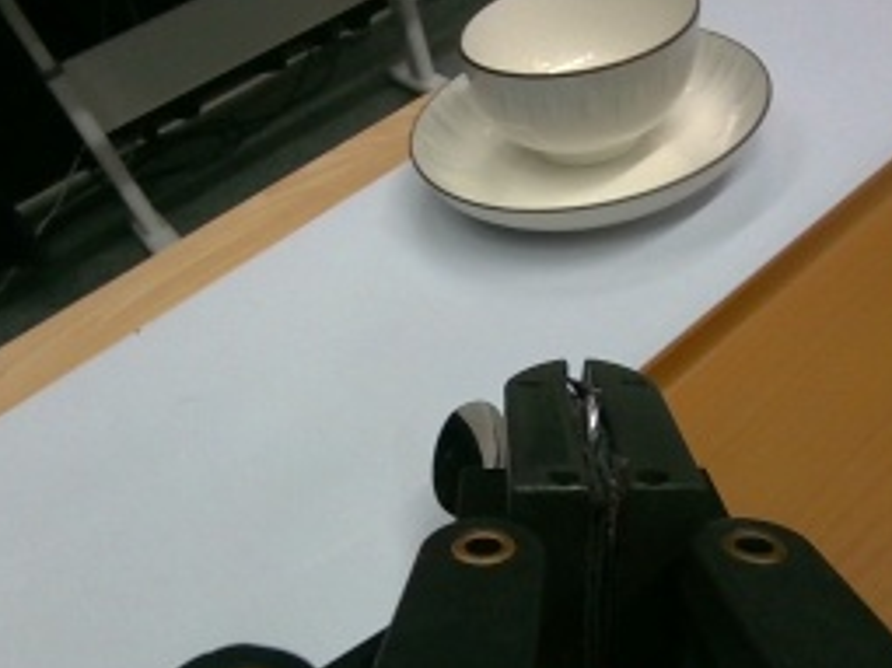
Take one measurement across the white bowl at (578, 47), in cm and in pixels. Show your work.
Physical span ≈ 9.8 cm
Edge pixels: (470, 73), (687, 73)
Span in pixels = 687 − 470 = 217 px
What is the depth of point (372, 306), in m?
0.363
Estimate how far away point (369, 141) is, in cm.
51.6
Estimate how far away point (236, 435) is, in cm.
32.4
